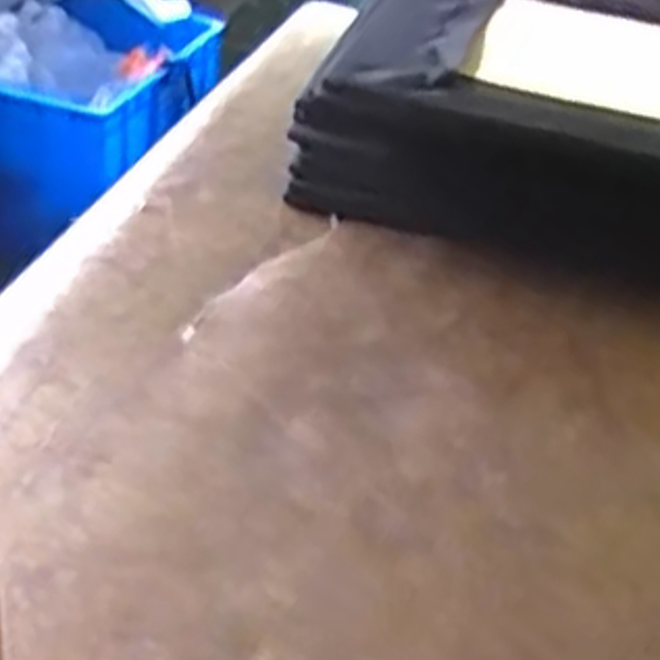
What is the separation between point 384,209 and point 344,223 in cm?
2.9

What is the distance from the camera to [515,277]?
2.719 ft

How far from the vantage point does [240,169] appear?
88.1cm

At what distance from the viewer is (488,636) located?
1.816 feet

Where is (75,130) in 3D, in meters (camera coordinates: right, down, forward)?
(-0.454, -0.357, 2.250)

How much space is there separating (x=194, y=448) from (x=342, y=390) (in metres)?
0.099

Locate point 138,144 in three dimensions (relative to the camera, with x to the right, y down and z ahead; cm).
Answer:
(-33.8, -32.7, 221.7)

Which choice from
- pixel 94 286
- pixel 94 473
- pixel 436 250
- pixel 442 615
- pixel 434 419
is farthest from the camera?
pixel 436 250

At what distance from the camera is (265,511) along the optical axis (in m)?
0.609

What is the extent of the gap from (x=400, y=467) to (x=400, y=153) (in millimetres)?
255

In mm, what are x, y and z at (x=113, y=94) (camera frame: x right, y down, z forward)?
(-422, -458, 2451)

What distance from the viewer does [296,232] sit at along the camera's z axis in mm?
842

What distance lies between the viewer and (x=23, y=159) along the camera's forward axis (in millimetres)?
2317

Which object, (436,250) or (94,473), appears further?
(436,250)

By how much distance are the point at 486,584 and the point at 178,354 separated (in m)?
0.234

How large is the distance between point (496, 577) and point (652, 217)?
1.001ft

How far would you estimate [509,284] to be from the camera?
0.819 meters

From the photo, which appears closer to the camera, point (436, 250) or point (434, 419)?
point (434, 419)

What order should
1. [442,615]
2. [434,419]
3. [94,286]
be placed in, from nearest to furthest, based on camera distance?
[442,615] < [434,419] < [94,286]

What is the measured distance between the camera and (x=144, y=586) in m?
0.563

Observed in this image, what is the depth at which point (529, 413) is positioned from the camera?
2.286 feet

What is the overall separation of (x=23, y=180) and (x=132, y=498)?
181.5 centimetres
